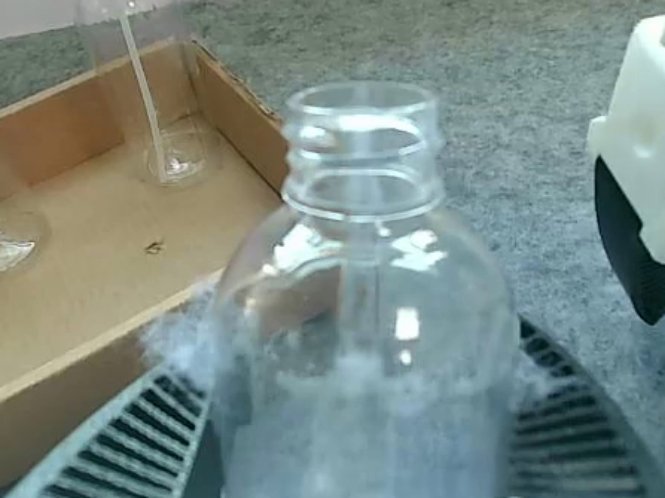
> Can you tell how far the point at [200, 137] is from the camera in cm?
30.7 cm.
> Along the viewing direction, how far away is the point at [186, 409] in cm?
10.8 cm.
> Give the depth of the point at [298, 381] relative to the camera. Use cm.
10.3 cm.
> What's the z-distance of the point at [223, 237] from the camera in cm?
27.4 cm.
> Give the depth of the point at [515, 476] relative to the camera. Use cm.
9.6 cm.
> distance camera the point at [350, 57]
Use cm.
35.6 cm.
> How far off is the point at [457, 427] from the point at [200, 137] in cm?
23.4 cm.
